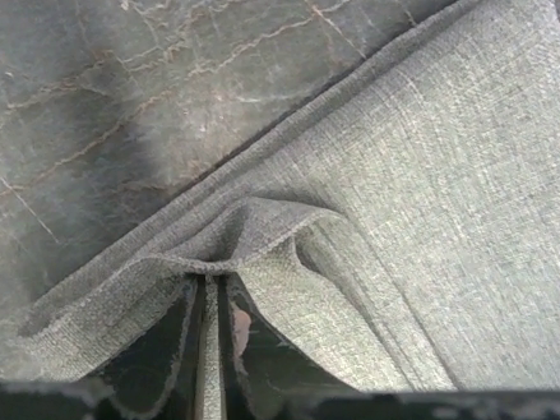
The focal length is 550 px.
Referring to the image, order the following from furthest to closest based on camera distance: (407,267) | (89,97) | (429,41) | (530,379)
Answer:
(530,379) → (407,267) → (429,41) → (89,97)

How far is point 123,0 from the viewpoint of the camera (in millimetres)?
127

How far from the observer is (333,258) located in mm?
165

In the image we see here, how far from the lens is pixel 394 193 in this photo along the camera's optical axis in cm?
16.5

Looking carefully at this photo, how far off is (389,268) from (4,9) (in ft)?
0.41

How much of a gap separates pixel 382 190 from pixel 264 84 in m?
0.05

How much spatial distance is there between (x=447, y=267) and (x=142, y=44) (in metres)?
0.11

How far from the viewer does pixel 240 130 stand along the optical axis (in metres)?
0.15

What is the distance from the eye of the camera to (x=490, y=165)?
0.17 metres

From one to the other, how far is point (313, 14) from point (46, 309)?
0.10 meters

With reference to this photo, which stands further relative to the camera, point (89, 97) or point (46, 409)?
point (89, 97)

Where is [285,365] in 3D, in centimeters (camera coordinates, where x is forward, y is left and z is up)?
(8.4, -0.1, -2.4)

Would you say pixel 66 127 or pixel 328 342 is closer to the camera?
pixel 66 127

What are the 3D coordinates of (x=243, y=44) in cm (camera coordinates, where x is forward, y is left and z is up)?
(14.0, 1.0, 4.2)

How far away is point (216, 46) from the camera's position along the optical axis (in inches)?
5.42

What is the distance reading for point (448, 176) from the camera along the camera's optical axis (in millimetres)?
168

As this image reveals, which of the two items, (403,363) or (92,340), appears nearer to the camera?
(92,340)

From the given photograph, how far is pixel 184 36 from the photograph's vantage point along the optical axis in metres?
0.13

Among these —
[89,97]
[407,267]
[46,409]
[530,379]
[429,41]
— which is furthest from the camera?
[530,379]

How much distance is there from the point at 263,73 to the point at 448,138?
5.7 centimetres

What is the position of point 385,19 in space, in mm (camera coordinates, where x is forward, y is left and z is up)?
(150, -28, 50)

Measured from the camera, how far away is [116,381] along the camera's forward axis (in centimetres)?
7.5
